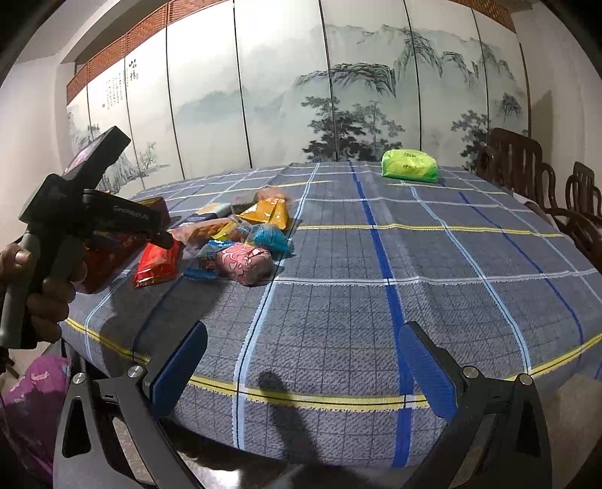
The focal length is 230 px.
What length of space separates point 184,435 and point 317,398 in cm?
8.7

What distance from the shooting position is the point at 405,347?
9.8 cm

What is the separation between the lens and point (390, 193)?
15.74 inches

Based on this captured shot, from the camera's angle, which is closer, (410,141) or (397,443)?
(397,443)

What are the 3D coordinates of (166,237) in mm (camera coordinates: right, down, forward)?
(-150, -19, 224)

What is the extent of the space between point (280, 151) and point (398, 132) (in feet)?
2.18

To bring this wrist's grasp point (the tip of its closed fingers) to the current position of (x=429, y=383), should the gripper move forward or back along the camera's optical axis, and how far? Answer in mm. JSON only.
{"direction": "back", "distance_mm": 59}

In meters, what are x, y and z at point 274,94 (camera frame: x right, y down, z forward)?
(-0.150, -0.865, 1.023)

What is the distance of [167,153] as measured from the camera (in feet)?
4.20

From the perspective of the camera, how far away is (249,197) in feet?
1.19

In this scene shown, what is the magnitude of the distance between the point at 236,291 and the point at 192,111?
1.42 metres

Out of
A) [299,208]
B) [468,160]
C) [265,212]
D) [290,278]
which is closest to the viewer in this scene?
[290,278]

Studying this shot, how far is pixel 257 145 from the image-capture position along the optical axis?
120.0 centimetres

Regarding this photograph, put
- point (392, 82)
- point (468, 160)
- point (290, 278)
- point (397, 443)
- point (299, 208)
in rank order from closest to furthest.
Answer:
1. point (397, 443)
2. point (290, 278)
3. point (299, 208)
4. point (392, 82)
5. point (468, 160)

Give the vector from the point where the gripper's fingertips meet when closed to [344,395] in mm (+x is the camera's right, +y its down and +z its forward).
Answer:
(24, 45, -15)

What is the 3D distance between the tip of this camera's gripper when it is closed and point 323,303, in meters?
0.06

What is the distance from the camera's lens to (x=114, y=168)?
1385 mm

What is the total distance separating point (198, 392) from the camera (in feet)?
0.39

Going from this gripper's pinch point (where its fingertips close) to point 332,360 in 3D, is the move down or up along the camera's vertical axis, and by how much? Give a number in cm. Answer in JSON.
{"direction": "down", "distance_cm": 3.1}

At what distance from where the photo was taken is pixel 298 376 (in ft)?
0.42

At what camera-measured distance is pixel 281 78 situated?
96.6cm

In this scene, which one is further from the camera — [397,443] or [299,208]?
[299,208]

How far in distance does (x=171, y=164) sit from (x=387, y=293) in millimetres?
1635

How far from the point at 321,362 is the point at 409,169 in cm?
47.9

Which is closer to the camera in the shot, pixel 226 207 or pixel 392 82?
pixel 226 207

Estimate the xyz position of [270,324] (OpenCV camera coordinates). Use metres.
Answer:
(-0.023, 0.052, 0.168)

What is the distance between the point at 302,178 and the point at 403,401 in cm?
52.2
